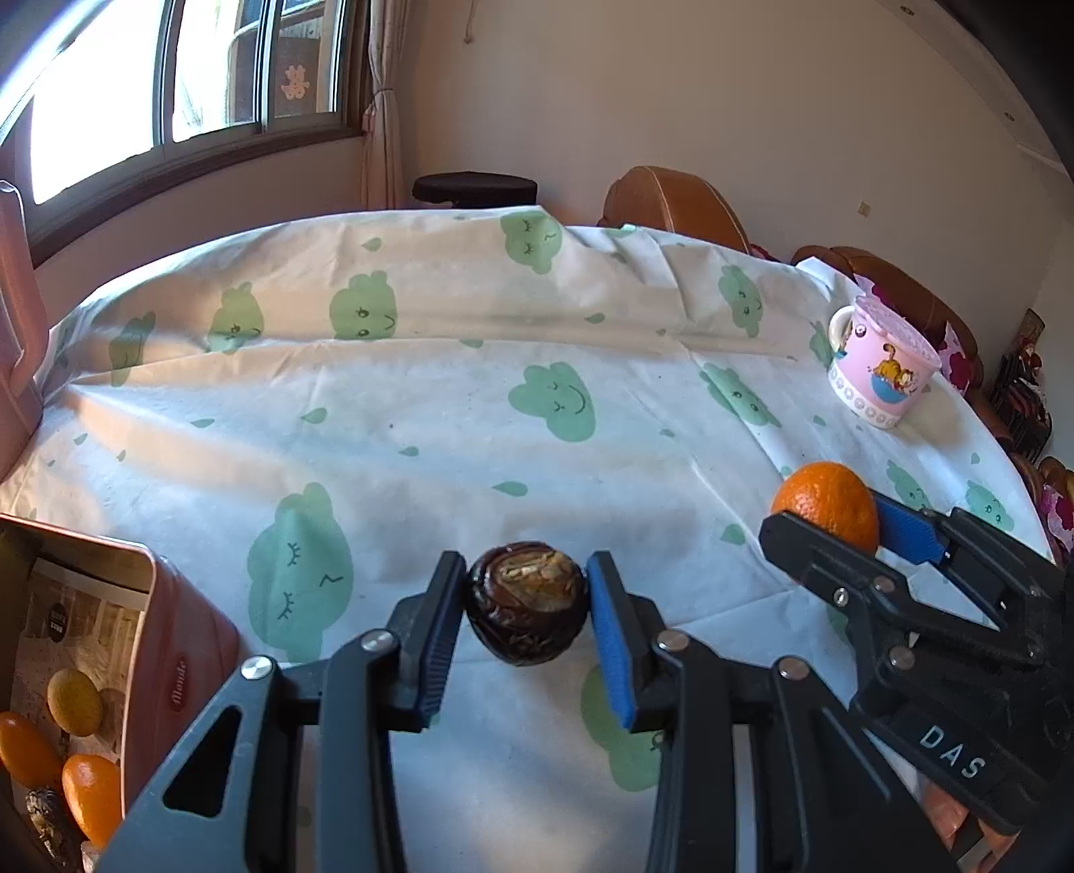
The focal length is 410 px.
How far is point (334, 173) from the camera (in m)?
1.411
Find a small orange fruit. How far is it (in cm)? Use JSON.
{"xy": [822, 492], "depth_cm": 10.7}
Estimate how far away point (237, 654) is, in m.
0.103
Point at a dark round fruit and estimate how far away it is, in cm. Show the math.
Pixel: (527, 595)
Endpoints: (469, 618), (586, 587)
Apparent span = √((586 − 469)² + (618 − 587)²) = 121 px
Real span ≈ 3.3 cm
Depth = focal length × real span ÷ apparent span = 410 × 3.3 ÷ 121 = 11.2 cm
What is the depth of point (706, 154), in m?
1.619
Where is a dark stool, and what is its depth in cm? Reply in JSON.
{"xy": [468, 189], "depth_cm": 151.3}
